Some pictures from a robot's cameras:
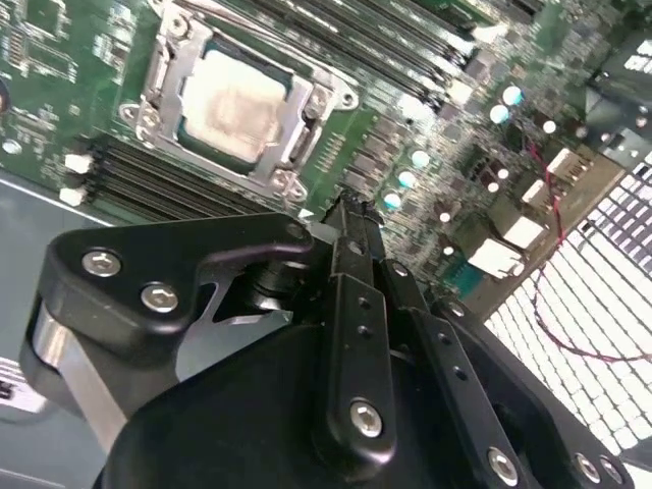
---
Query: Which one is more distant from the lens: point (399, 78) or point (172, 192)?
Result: Point (172, 192)
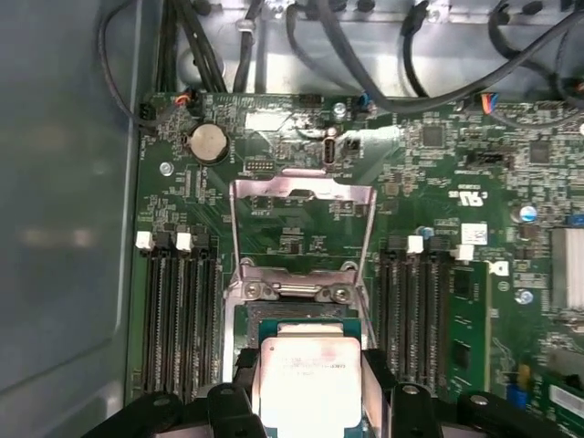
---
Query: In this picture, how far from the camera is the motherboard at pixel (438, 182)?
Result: 7.7 in
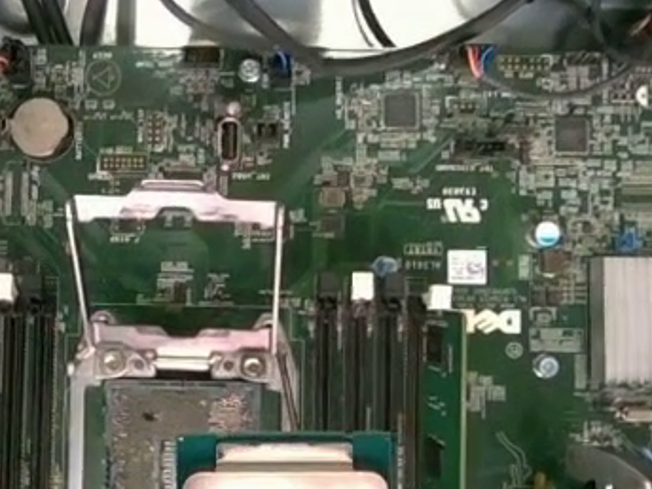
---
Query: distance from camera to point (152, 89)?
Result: 10.0 in
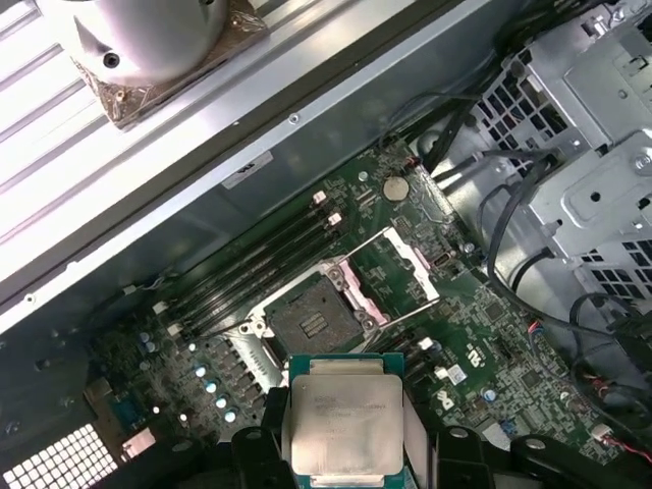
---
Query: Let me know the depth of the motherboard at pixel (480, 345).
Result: 12.3 in
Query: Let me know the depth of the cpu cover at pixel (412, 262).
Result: 12.2 in
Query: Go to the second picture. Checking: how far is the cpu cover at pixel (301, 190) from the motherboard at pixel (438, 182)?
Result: 2.9 in
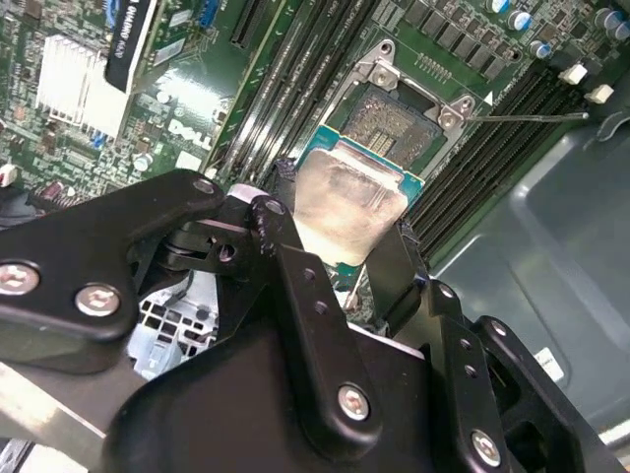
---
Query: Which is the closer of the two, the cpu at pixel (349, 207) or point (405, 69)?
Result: The cpu at pixel (349, 207)
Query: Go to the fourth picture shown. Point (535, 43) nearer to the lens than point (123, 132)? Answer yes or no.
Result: Yes
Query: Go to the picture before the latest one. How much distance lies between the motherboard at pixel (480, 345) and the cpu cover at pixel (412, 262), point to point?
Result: 3.3 in
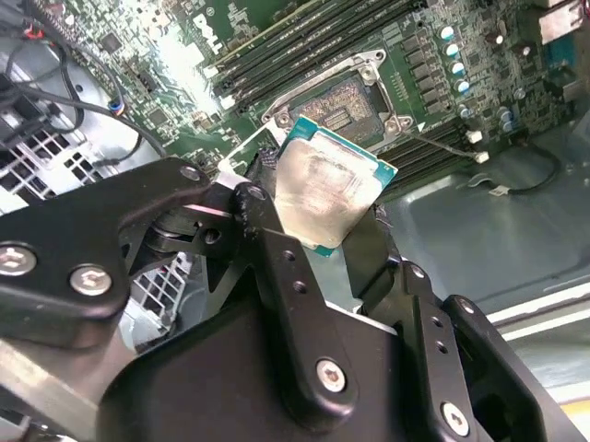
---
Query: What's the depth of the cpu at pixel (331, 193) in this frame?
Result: 5.8 in
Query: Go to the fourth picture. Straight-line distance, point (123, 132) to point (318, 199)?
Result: 7.5 in
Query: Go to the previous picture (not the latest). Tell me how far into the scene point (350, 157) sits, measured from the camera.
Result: 5.4 in
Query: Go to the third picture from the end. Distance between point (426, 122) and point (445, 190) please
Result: 2.4 in
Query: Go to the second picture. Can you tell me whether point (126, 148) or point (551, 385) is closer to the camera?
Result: Point (551, 385)
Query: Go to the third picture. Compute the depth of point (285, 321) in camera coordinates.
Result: 10.0 in
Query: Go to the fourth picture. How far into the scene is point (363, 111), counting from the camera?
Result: 9.5 in
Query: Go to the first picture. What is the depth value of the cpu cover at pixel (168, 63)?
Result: 7.2 in
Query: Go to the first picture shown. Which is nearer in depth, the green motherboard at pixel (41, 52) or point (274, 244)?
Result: Point (274, 244)
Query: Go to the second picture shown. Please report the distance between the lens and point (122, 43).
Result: 7.2 in
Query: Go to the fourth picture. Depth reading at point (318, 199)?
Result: 12.0 in
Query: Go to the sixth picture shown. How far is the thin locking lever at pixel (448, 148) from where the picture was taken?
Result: 11.6 in
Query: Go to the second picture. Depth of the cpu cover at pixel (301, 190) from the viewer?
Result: 7.8 in
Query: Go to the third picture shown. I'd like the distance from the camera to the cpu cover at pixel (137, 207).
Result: 9.8 in
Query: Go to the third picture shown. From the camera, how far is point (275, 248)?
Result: 9.8 in
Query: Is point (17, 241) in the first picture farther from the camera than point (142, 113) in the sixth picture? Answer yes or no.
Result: No
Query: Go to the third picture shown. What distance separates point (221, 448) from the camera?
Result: 6.2 in
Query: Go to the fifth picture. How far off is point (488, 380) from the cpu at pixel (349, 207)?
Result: 3.0 in
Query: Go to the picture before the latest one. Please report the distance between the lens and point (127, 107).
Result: 8.5 in
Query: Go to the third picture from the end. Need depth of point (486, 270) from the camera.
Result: 12.4 in
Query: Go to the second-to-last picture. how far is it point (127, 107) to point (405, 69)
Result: 6.1 in
